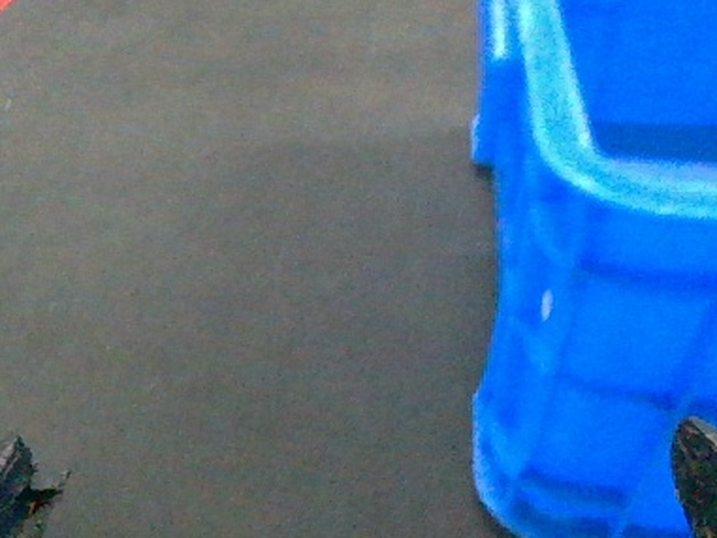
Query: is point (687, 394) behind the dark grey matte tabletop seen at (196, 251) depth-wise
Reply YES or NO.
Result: NO.
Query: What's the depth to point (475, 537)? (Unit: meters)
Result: 0.306 m.
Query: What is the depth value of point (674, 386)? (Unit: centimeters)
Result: 23.4 cm.
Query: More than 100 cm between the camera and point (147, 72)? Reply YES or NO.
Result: NO.
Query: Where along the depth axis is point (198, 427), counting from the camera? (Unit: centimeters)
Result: 34.2 cm.
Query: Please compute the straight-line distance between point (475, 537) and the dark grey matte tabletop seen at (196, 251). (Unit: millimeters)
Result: 226 mm.
